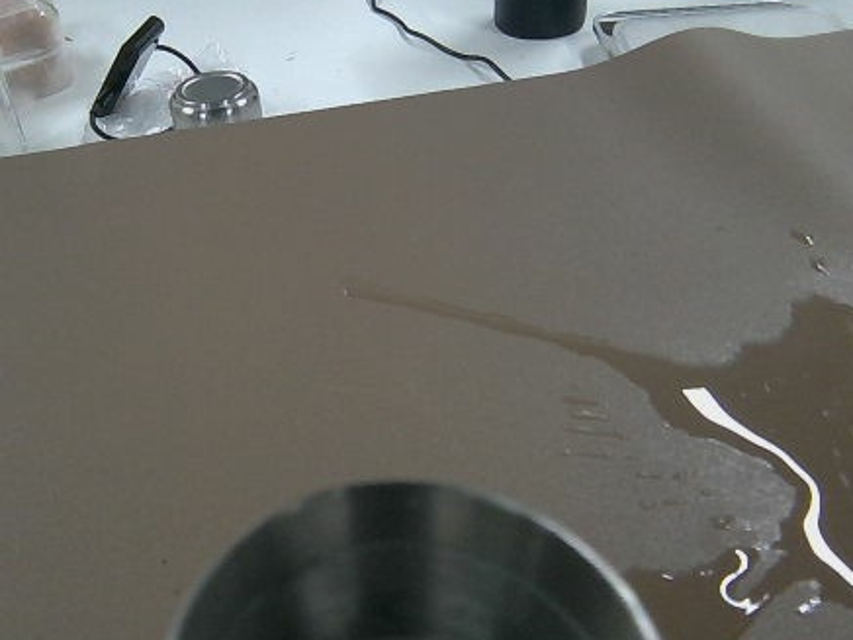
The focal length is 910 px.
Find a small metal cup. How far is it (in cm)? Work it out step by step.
Location: (411, 625)
Edge pixels: (182, 617), (650, 617)
Size in pixels = 650 - 182 = 468 px
Actual size ≈ 9.4 cm
Depth = focal length × actual size / size in pixels = 910 × 9.4 / 468 = 18.3 cm
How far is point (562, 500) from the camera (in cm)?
23.8
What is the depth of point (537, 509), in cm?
23.6
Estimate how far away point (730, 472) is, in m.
0.239
